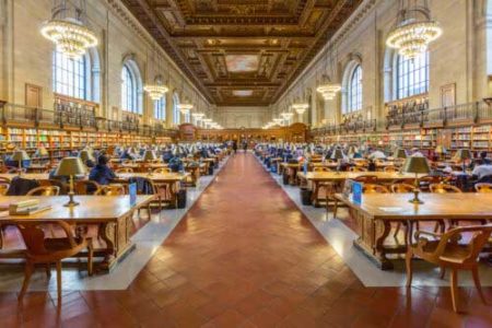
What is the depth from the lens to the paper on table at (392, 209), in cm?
361.8
